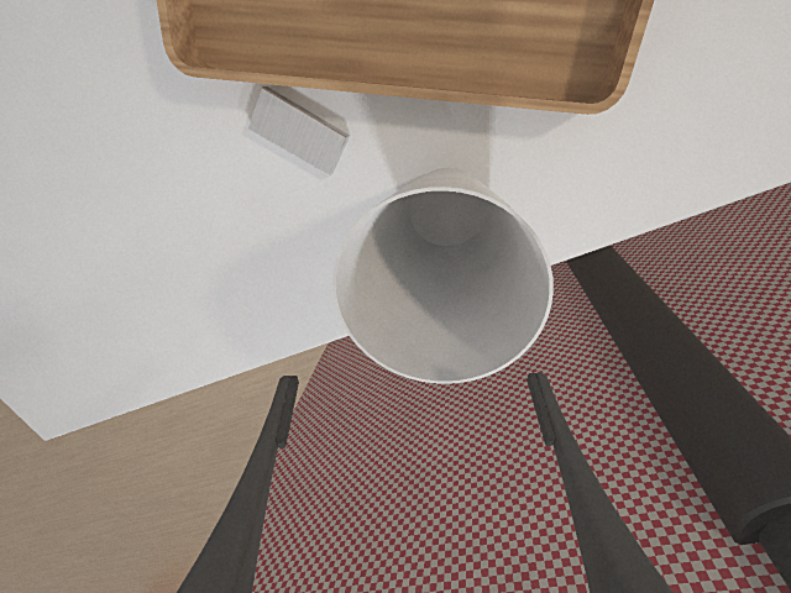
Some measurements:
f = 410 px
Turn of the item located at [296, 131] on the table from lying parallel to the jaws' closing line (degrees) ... 29
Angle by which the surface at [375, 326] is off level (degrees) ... 84
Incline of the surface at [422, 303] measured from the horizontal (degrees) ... 83
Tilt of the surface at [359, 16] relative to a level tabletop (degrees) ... 0
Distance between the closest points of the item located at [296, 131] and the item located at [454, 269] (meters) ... 0.049
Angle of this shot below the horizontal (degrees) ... 62
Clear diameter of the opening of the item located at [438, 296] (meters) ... 0.081
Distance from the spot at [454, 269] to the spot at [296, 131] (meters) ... 0.129
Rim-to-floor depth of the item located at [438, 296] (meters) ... 0.125
